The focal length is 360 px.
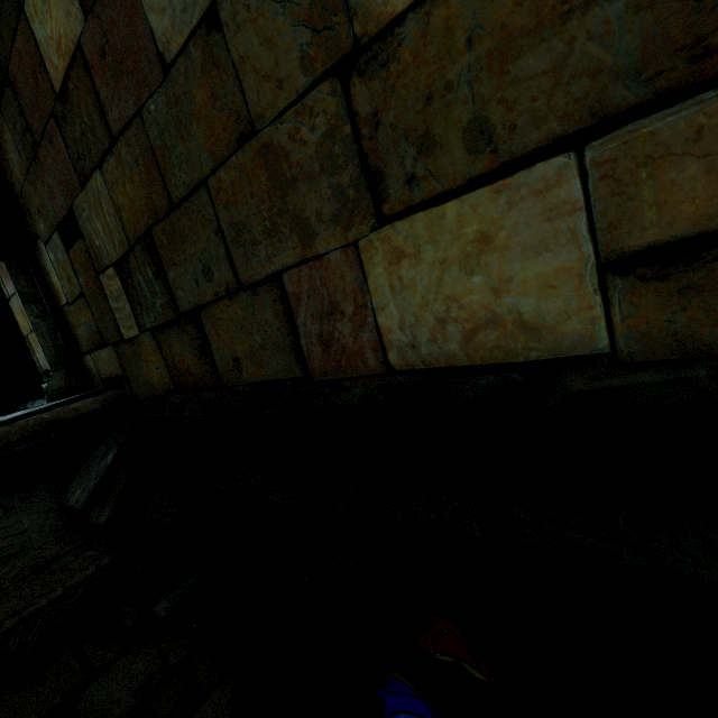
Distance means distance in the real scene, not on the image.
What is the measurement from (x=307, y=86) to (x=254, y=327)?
76 centimetres

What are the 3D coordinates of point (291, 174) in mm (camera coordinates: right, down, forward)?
(-193, -525, 1021)

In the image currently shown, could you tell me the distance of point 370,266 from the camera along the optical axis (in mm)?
958

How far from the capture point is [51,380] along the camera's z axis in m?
2.64

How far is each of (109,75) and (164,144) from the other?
1.33 ft

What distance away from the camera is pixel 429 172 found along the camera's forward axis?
2.61 feet

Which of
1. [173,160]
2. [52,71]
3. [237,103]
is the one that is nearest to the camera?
[237,103]

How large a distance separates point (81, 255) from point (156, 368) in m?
0.84

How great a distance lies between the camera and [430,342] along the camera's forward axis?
3.02ft

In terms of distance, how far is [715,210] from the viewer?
56cm

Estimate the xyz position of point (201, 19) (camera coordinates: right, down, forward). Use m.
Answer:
(-0.46, -0.99, 1.04)

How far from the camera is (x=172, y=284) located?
1588 millimetres

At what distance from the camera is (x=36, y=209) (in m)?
2.29

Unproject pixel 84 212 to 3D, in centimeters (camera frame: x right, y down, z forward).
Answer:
(-145, -77, 189)

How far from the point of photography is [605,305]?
26.7 inches

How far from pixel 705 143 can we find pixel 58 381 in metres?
3.44

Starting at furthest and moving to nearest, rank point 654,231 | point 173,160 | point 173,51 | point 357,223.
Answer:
point 173,160 > point 173,51 > point 357,223 > point 654,231

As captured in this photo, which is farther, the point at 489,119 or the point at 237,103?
the point at 237,103

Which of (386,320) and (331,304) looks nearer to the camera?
(386,320)

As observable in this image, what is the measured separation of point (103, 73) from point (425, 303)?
1.61m

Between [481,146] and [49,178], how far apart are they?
8.04ft

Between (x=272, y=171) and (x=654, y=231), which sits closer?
(x=654, y=231)

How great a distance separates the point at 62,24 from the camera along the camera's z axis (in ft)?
4.85
